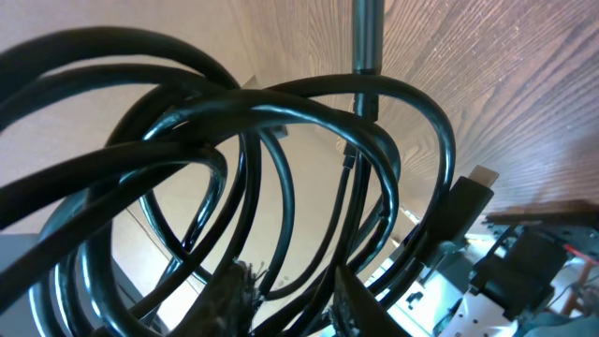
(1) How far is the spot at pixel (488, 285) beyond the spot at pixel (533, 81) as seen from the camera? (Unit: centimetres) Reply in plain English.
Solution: How much farther the spot at pixel (488, 285) is than the spot at pixel (533, 81) from the camera: 13 centimeters.
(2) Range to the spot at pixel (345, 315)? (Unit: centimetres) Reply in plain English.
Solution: From the lens, the spot at pixel (345, 315) is about 8 centimeters away.
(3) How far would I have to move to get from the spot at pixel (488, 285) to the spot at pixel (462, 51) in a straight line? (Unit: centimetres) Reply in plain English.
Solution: Between the spot at pixel (488, 285) and the spot at pixel (462, 51), the distance is 33 centimeters.
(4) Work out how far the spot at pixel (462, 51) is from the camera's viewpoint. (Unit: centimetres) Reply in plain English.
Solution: In camera coordinates, the spot at pixel (462, 51) has a depth of 34 centimeters.
